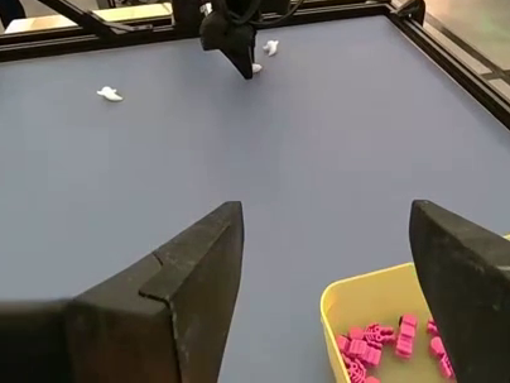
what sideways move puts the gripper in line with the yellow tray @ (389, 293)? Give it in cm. 6.1 centimeters to the right or so.
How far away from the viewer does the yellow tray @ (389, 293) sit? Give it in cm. It's roughly 29.4 centimeters from the lens.
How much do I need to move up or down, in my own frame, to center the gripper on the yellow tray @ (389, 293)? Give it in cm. Offset is 14.2 centimeters down.
